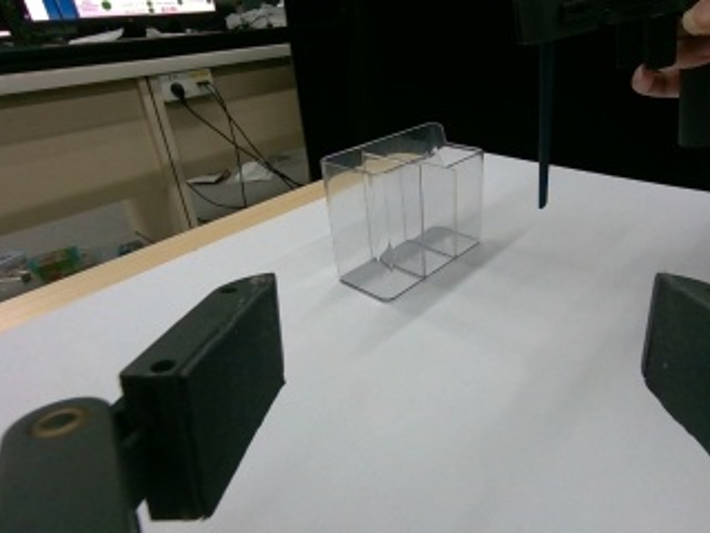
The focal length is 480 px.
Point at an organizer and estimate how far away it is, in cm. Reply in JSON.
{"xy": [400, 180], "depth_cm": 33.2}
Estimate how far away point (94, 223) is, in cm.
189.4
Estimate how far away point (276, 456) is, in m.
0.249
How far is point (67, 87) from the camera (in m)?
1.338
